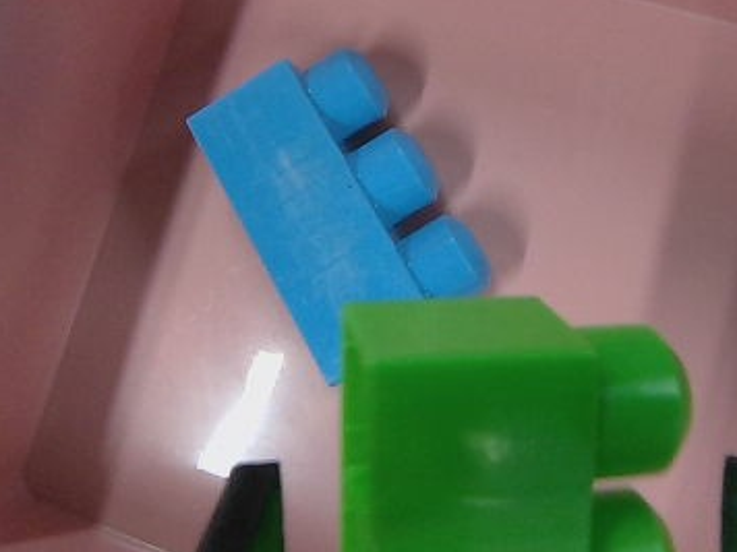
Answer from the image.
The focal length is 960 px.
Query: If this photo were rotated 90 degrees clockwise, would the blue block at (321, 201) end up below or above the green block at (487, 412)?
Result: above
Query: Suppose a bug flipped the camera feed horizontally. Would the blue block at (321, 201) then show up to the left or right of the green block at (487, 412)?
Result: right
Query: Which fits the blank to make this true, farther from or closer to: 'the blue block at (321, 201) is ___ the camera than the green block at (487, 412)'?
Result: farther from
